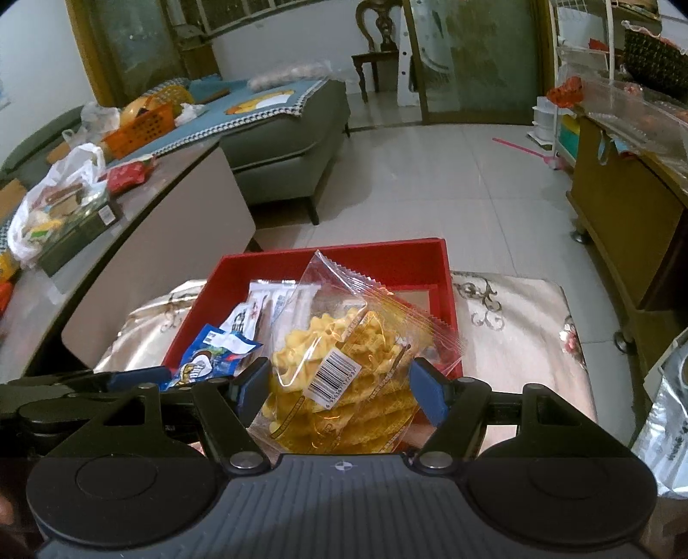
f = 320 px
Q: What depth would a depth sensor at the camera report for the blue packet at [215, 353]?
A: 8.4 in
Q: Which one's further back, the shiny cream cloth at [516, 327] or the sofa at [284, 129]?
A: the sofa
Q: Which is farther from the spot the photo was taken from, the point at [309, 384] or the point at [175, 52]?
A: the point at [175, 52]
Q: From the camera, how far is the point at [396, 136]?
A: 59.7 in
Q: Depth reading at the point at [268, 99]?
A: 31.1 in
Q: Let me know the depth of the point at [385, 325].
A: 5.8 in
Q: What is the true 3D distance from the blue packet at [215, 353] to the sofa at [284, 129]?
A: 28.6 in
Q: So how far away from us is the point at [469, 308] in this picture?
A: 13.8 in
